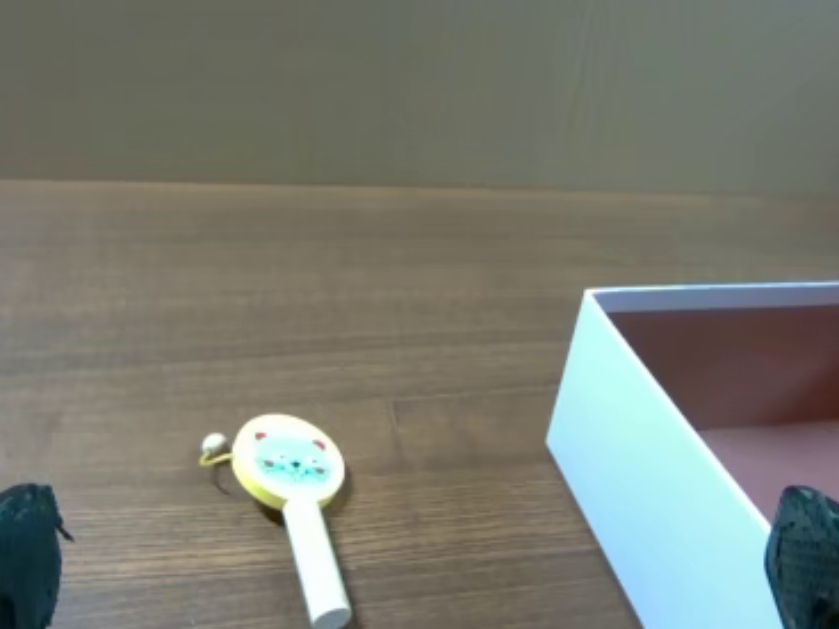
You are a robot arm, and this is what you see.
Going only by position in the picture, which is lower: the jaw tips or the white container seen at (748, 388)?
the jaw tips
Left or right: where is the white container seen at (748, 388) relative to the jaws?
right
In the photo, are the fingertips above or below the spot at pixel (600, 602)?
above
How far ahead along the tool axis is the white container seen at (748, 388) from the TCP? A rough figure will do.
0.24 m
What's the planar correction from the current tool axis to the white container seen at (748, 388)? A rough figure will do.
right 0.17 m and down 0.15 m
